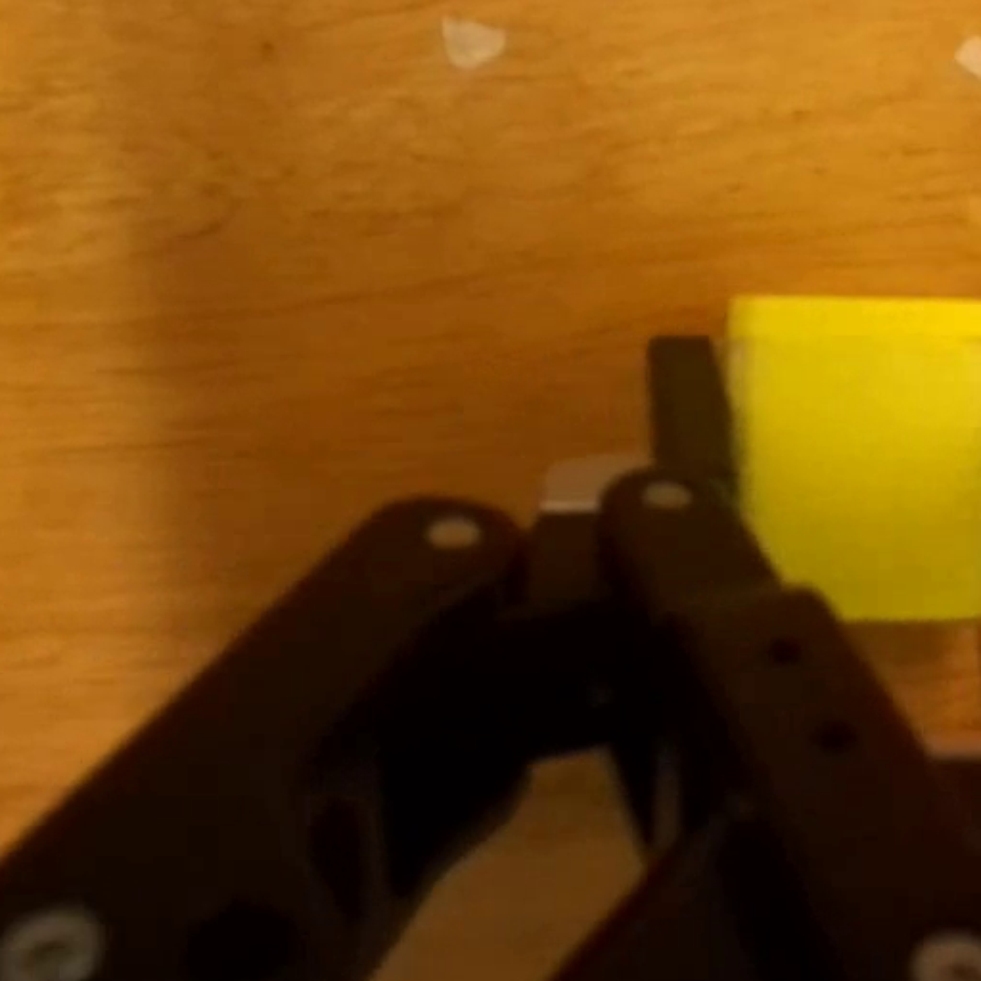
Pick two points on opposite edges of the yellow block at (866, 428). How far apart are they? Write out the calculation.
True size ≈ 3.6 cm
Edges: (866, 297), (866, 621)
Size in pixels = 621 − 297 = 324 px
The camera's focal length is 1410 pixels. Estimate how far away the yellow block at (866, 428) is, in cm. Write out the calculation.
Depth = focal length × true size / size in pixels = 1410 × 3.6 / 324 = 15.7 cm
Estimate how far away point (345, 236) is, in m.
0.184
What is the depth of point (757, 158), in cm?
18.5
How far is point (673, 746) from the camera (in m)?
0.102
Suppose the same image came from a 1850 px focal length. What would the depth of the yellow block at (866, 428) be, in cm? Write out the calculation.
Depth = focal length × true size / size in pixels = 1850 × 3.6 / 324 = 20.6 cm
